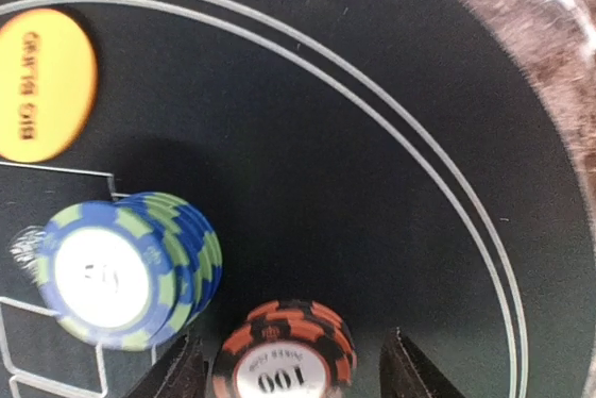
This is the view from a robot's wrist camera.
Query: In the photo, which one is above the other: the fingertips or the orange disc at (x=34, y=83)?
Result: the orange disc at (x=34, y=83)
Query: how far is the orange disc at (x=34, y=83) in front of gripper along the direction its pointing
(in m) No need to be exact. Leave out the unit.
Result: 0.03
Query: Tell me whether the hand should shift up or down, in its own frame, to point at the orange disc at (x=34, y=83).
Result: up
